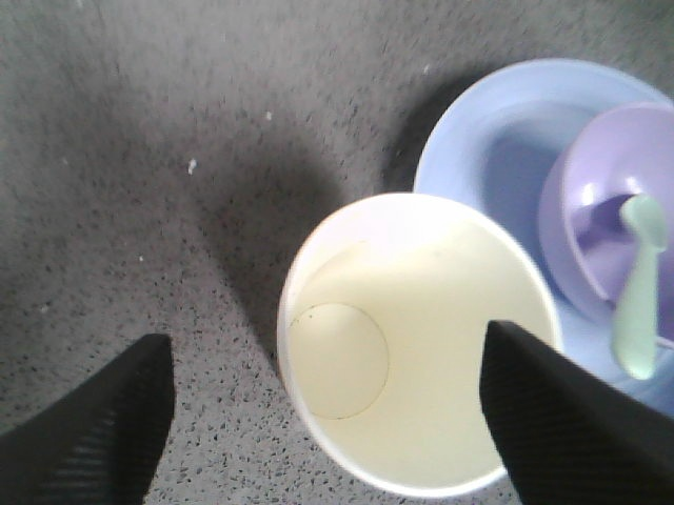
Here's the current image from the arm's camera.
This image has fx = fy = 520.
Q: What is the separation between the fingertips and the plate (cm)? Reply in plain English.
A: Distance from the fingertips to the plate: 23.0 cm.
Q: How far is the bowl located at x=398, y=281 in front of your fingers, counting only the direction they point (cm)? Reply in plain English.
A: The bowl located at x=398, y=281 lies ahead of the gripper tips, along the gripper axis, by 9.2 cm.
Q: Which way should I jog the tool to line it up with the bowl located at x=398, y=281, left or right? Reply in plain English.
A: Aligning the TCP with the bowl located at x=398, y=281 requires a shift to the right.
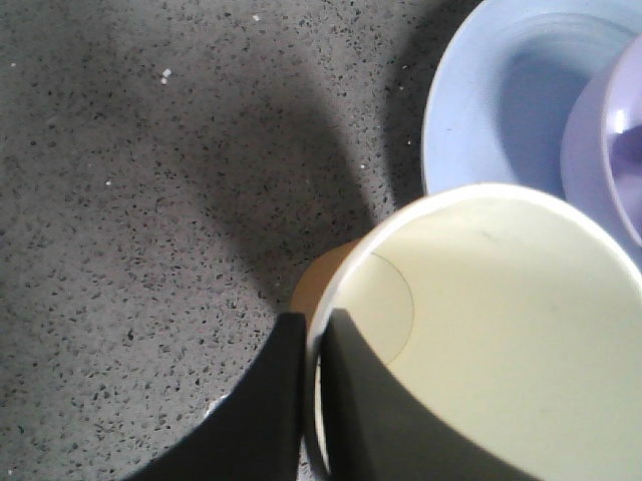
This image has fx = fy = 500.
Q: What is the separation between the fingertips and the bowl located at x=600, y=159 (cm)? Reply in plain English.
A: Distance from the fingertips to the bowl located at x=600, y=159: 16.2 cm.
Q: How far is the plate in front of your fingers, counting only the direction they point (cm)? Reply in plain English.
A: The plate lies ahead of the gripper tips, along the gripper axis, by 17.2 cm.
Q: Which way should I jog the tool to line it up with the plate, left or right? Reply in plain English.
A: Aligning the TCP with the plate requires a shift to the right.
